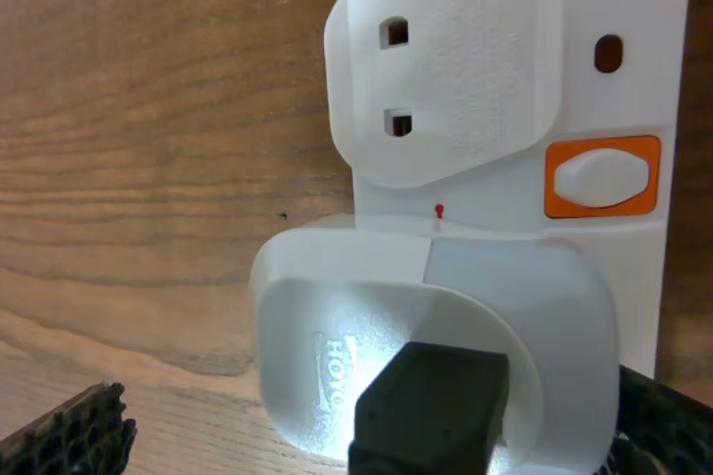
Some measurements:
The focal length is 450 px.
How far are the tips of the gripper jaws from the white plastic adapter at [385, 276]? 3.7 centimetres
